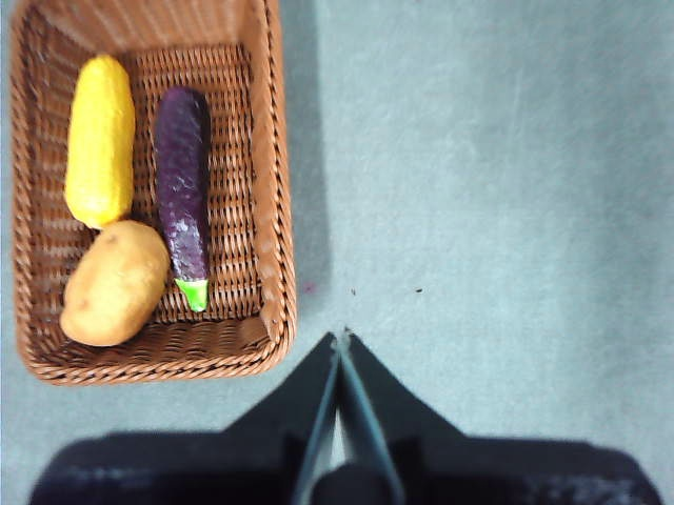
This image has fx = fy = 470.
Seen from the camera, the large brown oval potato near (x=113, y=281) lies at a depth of 315 millimetres.
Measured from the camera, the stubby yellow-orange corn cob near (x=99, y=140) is 339 millimetres away.
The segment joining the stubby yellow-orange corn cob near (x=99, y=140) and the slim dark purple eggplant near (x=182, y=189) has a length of 68 millimetres.
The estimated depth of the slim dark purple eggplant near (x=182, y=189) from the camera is 339 millimetres.
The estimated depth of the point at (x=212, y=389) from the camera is 379 millimetres.
